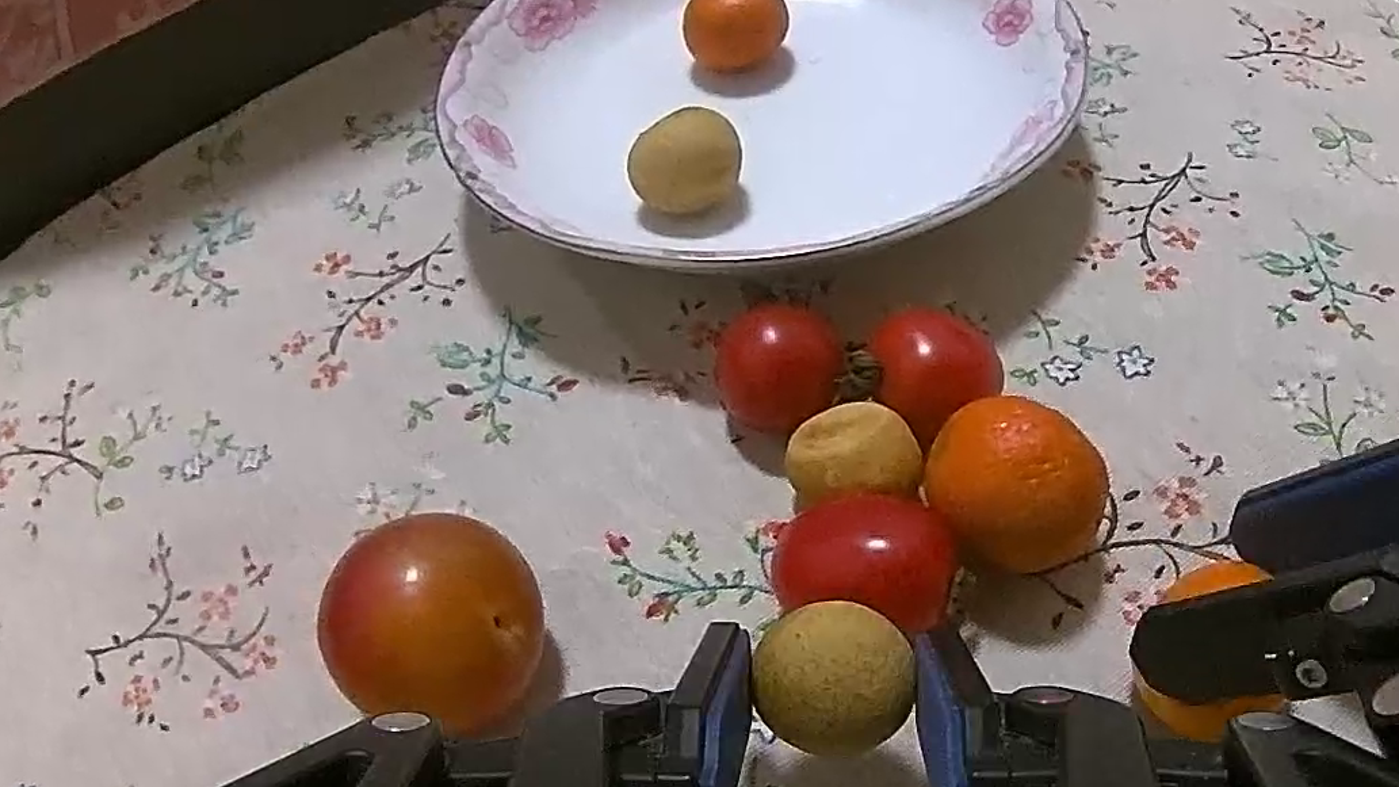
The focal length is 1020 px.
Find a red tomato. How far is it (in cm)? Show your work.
Pixel: (876, 550)
Endpoints: (776, 543), (955, 573)
Size in pixels = √((955 - 776)² + (573 - 543)²) = 181 px
Actual size ≈ 3.3 cm
Distance = focal length · actual size / size in pixels = 1020 · 3.3 / 181 = 18.6 cm
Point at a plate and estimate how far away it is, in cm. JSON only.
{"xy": [921, 86], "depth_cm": 29.5}
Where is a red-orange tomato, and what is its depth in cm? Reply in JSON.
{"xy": [432, 604], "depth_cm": 16.3}
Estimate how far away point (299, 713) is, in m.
0.182
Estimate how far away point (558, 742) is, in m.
0.098
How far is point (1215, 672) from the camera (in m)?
0.148
